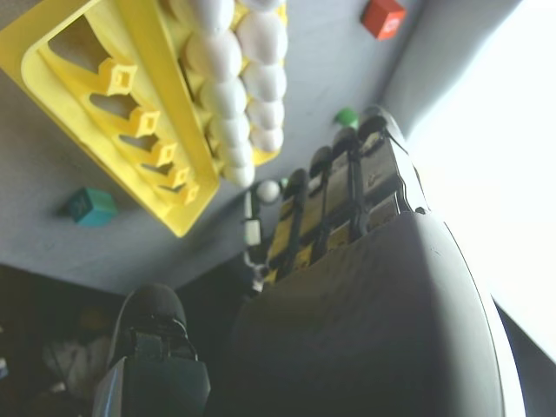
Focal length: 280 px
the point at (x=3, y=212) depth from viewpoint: 24 centimeters.
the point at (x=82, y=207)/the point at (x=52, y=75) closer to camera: The point at (x=52, y=75).
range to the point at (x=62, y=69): 17 centimeters.
